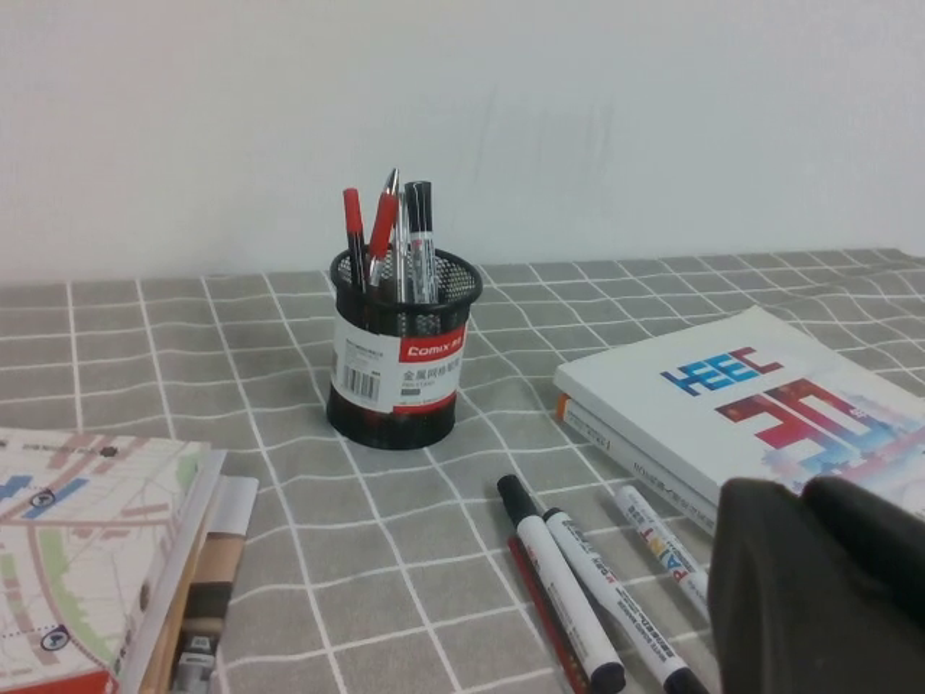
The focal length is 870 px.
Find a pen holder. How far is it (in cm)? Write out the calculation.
Location: (396, 365)
Opposite edges: (334, 348), (461, 350)
Size in pixels = sqrt((461 - 334)^2 + (350 - 348)^2) = 127 px
True size: about 7.6 cm
Distance = focal length * true size / size in pixels = 870 * 7.6 / 127 = 52.1 cm
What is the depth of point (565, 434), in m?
0.573
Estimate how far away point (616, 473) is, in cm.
54.1
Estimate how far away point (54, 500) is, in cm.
40.8
